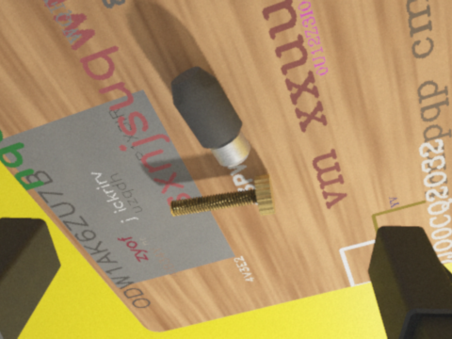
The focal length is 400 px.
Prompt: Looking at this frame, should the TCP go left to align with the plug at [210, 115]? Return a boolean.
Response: true

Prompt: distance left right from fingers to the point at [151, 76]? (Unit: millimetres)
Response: The left/right displacement of the point at [151, 76] relative to the tool tip is 37 millimetres to the left.

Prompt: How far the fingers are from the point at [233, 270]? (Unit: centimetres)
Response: The Euclidean distance from the gripper fingertips to the point at [233, 270] is 15.0 centimetres.

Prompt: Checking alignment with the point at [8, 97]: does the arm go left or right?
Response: With the gripper as reference, the point at [8, 97] sits to the left.

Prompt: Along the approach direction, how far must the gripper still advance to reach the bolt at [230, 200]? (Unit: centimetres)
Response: Ignoring sideways offset, the bolt at [230, 200] is ahead of the fingertips along the tool axis by 8.6 centimetres.

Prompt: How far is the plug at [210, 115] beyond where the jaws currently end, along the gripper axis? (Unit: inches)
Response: Along the tool axis, the plug at [210, 115] sits beyond the tool tip by 3.0 inches.

